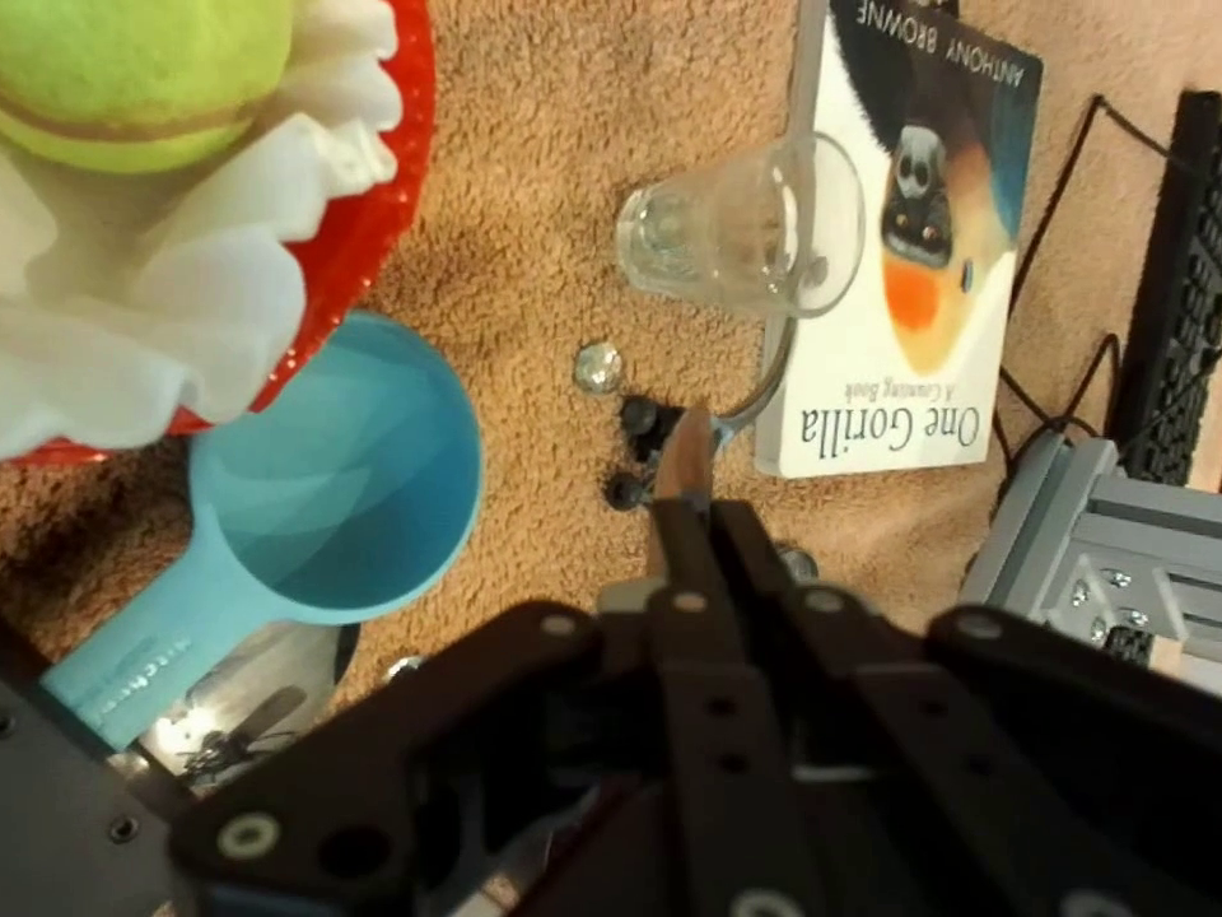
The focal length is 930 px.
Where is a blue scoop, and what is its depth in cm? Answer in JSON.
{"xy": [336, 479], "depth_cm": 24.3}
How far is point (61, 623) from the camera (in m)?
0.209
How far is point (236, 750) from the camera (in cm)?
21.5
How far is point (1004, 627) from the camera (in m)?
0.119
